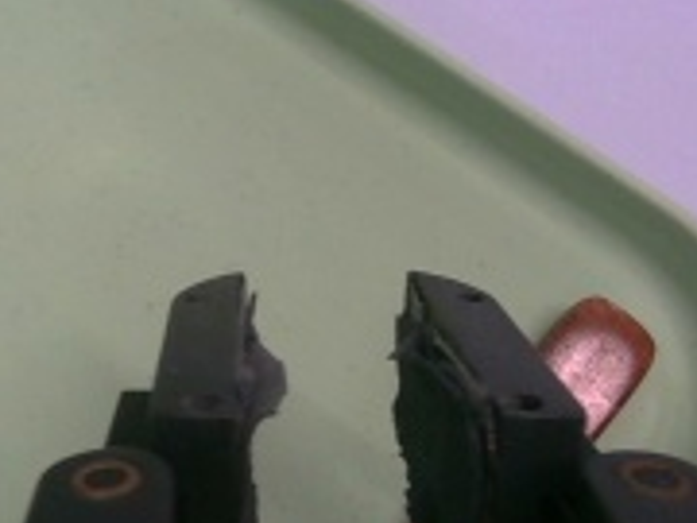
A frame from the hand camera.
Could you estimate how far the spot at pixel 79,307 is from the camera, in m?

0.14 m.

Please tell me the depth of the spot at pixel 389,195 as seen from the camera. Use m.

0.16 m.

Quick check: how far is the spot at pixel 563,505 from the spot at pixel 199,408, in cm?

3 cm.

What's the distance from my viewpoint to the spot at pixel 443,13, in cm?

18 cm.

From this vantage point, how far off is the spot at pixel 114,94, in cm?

16 cm.

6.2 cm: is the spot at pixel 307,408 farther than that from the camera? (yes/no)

Yes.

